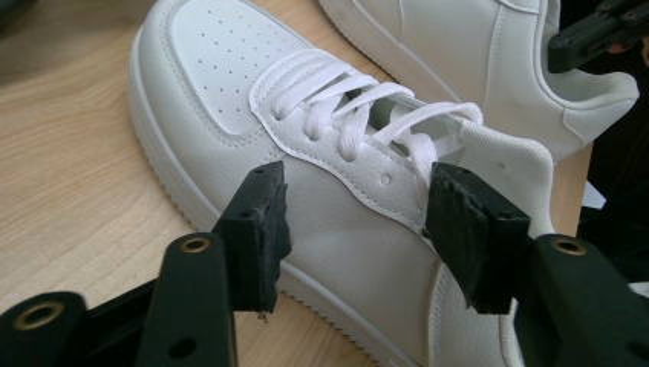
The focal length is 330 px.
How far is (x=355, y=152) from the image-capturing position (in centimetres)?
12.3

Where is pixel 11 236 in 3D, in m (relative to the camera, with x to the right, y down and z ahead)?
(-0.129, 0.022, 0.135)

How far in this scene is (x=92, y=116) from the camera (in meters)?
0.17

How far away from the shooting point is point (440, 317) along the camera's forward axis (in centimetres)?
10.5

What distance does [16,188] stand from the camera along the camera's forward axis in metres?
0.14

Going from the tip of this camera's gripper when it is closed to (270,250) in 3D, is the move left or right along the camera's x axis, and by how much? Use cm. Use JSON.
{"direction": "left", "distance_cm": 2.3}

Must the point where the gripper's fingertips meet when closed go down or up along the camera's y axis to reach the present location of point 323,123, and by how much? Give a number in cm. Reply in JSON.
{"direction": "up", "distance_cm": 2.5}

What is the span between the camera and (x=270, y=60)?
0.15m

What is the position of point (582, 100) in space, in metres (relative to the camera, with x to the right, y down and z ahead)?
(0.181, -0.059, 0.232)

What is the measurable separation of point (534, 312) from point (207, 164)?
0.12 metres

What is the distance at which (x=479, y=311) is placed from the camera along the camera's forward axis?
79 millimetres

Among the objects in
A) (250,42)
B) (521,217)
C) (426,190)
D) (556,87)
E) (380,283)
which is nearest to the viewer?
(521,217)

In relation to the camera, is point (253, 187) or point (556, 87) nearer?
point (253, 187)

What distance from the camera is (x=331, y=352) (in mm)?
168

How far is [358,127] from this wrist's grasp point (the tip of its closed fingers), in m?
0.03

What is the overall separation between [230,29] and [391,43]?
0.15 m

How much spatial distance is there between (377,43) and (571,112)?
0.15 metres

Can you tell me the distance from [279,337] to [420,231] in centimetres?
9.8

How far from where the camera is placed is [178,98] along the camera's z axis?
140 mm

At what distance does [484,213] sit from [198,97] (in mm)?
117

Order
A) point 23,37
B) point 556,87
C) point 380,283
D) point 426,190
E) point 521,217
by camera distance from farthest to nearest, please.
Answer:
point 556,87, point 23,37, point 380,283, point 426,190, point 521,217

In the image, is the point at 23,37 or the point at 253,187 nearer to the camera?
the point at 253,187

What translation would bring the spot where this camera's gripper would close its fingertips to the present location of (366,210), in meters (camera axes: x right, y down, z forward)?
(0.006, 0.008, 0.013)

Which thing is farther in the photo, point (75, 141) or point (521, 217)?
point (75, 141)

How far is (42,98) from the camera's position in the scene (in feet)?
0.53

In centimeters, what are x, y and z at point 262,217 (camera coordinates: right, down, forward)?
(-1.4, 0.8, 7.5)

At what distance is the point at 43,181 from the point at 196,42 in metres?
0.09
